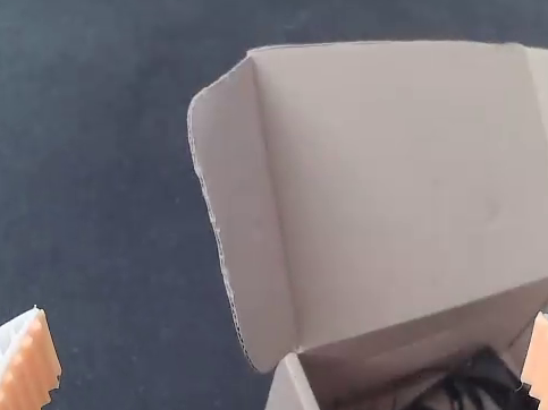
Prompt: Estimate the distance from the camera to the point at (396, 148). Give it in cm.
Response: 28.1 cm

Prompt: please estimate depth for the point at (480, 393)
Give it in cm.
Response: 32.3 cm

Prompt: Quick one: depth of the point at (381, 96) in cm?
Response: 28.1 cm

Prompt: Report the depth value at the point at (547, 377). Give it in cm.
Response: 11.2 cm

